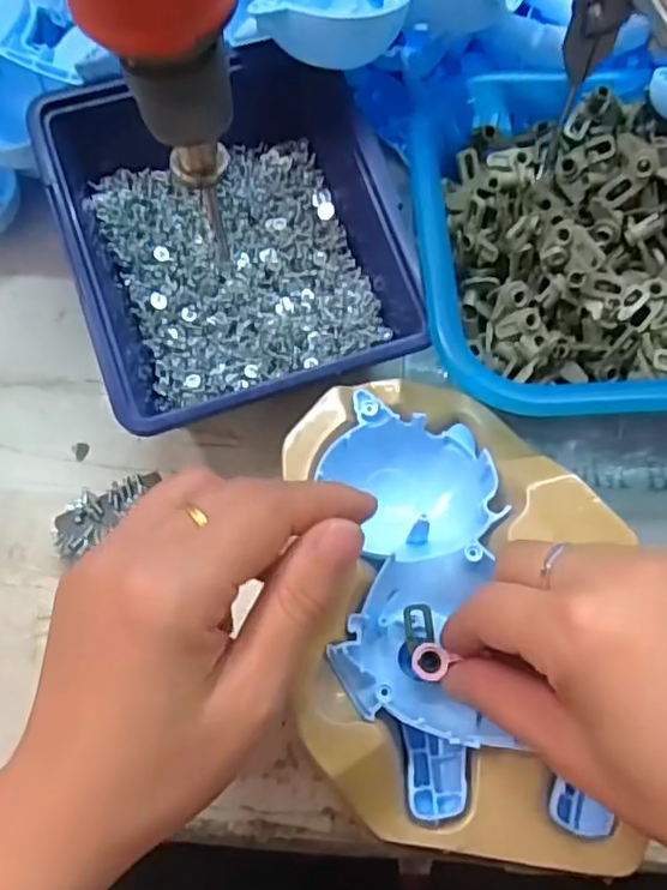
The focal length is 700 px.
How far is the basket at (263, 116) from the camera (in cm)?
33.8
